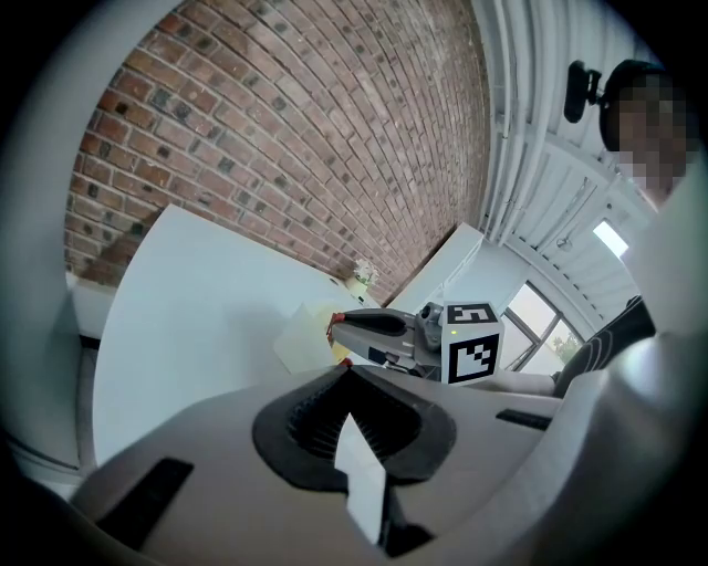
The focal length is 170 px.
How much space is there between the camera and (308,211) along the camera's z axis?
620 millimetres

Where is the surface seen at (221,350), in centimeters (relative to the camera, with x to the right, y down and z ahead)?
(-17.9, 9.4, 18.5)

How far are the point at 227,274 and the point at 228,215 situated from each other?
0.275 metres

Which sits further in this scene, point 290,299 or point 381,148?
point 381,148

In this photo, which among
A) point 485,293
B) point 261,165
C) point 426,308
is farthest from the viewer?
point 485,293

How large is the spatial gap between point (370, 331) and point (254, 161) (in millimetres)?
563

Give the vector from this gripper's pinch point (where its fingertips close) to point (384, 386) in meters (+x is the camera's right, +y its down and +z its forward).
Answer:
(0.008, 0.000, -0.033)

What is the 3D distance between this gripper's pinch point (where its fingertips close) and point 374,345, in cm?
6.5

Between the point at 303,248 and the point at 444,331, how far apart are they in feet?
2.247

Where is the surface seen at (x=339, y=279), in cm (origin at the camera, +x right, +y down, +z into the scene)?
(-8.1, -2.0, 98.1)

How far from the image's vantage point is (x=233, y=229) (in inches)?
19.12

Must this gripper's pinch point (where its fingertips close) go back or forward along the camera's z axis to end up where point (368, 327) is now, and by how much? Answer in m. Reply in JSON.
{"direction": "forward", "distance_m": 0.085}

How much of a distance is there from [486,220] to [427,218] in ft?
5.440

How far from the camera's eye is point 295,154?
44.9 cm

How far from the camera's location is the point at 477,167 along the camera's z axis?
1.136m

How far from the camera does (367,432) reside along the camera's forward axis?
0.086 meters

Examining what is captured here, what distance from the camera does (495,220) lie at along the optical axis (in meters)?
1.814

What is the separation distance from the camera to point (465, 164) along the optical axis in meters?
0.999

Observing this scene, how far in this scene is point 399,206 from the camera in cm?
91.7

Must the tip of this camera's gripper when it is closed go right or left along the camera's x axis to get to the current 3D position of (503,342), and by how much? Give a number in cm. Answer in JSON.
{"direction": "right", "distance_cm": 13.2}

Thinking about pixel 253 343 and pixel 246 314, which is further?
pixel 246 314

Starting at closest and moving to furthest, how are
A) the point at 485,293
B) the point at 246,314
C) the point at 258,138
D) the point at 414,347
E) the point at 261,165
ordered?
the point at 414,347, the point at 246,314, the point at 258,138, the point at 261,165, the point at 485,293

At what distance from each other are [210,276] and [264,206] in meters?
0.347

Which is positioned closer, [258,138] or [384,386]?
[384,386]

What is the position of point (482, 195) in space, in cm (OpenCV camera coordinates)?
(159.1, -107.2, 160.1)

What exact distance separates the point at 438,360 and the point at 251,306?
326mm

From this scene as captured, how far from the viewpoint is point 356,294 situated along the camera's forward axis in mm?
937
